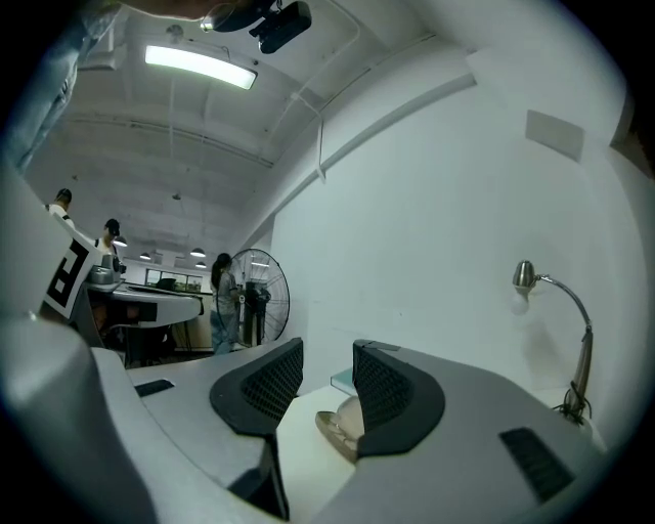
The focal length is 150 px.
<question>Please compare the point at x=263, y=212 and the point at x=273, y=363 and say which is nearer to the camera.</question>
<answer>the point at x=273, y=363</answer>
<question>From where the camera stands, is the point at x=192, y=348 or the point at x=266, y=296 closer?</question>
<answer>the point at x=266, y=296</answer>
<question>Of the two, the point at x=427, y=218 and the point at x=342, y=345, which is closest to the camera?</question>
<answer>the point at x=427, y=218</answer>
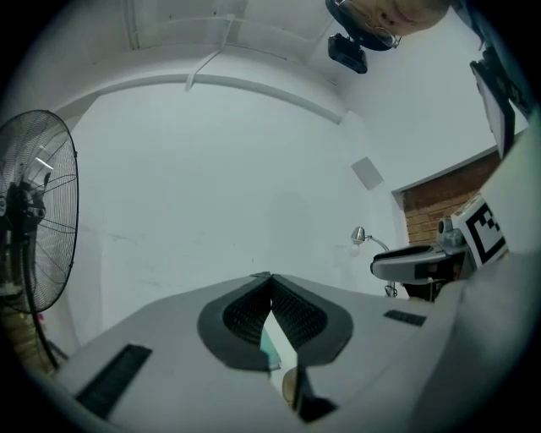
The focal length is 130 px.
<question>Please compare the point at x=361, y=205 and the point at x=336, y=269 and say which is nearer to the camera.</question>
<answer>the point at x=336, y=269</answer>
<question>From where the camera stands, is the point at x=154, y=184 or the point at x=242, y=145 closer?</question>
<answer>the point at x=154, y=184</answer>
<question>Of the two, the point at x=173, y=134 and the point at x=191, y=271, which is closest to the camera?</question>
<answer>the point at x=191, y=271</answer>
